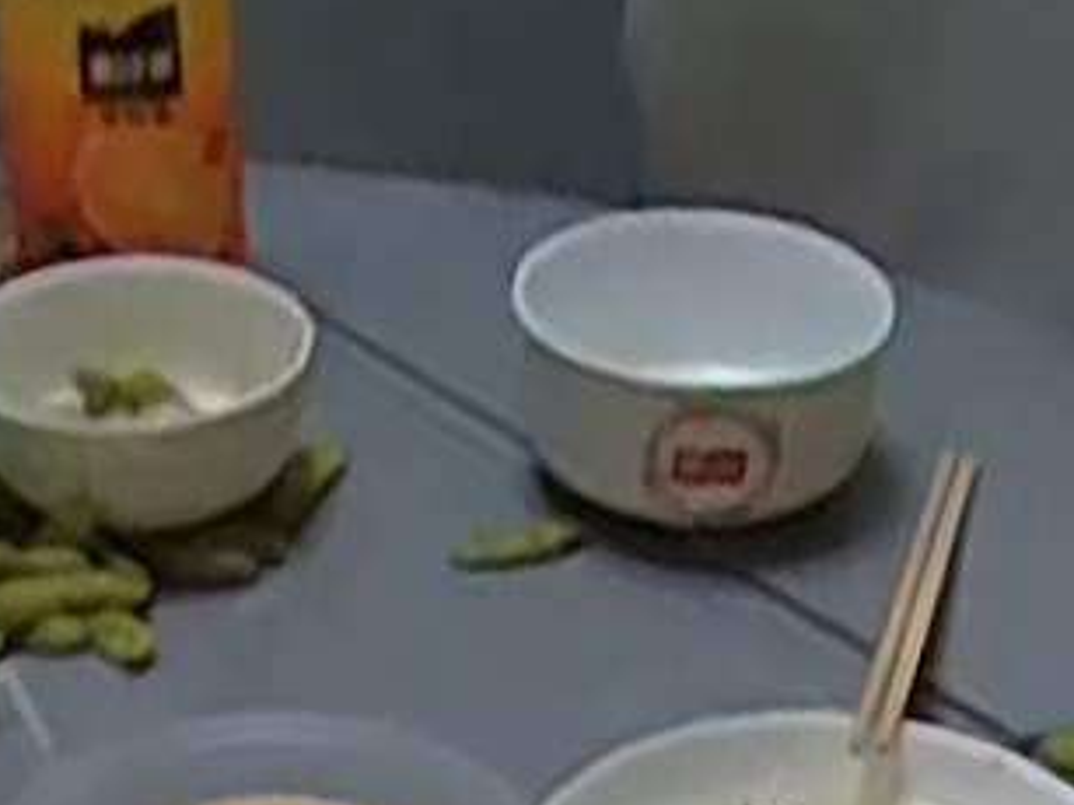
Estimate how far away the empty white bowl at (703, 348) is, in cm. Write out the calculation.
Edges: (511, 310), (898, 310)
Actual size ≈ 13.6 cm
Size in pixels = 898 - 511 = 387 px
Focal length ≈ 2660 px
Distance = focal length · actual size / size in pixels = 2660 · 13.6 / 387 = 93.5 cm
